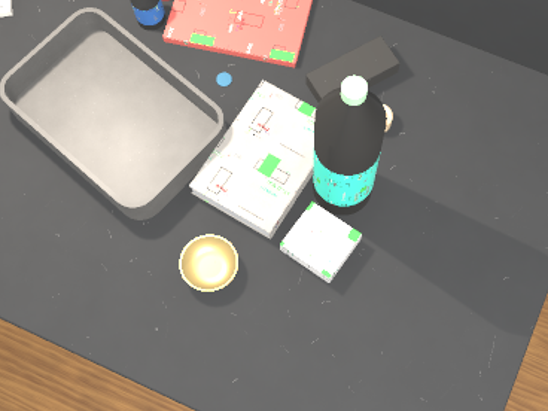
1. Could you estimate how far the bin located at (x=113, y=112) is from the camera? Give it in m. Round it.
~1.3 m
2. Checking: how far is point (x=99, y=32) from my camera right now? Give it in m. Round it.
~1.3 m
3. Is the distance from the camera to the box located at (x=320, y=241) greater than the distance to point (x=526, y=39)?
No
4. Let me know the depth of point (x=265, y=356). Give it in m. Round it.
~1.1 m
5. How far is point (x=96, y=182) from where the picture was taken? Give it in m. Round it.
~1.2 m
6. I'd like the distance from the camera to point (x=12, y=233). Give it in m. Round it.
~1.2 m
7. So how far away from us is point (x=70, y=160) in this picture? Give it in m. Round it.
~1.2 m
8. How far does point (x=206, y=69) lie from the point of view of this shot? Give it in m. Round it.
~1.3 m
